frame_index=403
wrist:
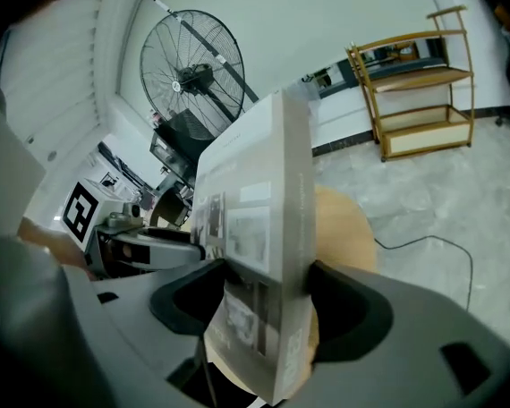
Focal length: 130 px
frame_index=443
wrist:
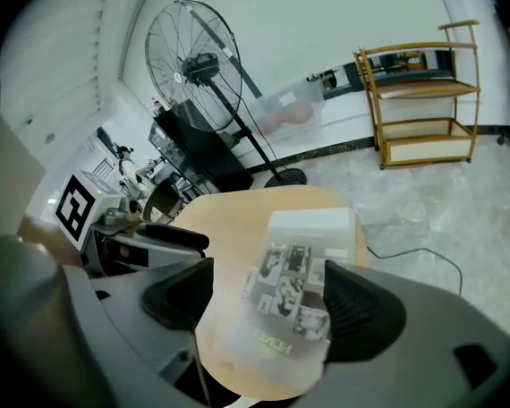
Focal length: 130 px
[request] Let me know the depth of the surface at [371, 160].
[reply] 0.711 meters
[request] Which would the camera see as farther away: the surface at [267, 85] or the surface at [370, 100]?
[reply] the surface at [267, 85]
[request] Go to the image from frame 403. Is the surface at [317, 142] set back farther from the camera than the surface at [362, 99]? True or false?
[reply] true
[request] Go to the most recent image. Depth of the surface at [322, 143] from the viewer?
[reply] 0.943 meters
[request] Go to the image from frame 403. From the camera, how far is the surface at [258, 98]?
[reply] 1.083 meters
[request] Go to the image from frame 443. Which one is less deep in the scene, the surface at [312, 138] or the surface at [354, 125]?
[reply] the surface at [354, 125]
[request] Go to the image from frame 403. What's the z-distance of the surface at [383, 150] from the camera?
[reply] 0.555 meters
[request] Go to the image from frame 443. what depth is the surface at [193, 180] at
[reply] 1.265 meters
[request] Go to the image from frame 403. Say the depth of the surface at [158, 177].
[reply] 2.758 meters
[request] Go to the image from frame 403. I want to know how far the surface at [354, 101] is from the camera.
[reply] 0.637 meters
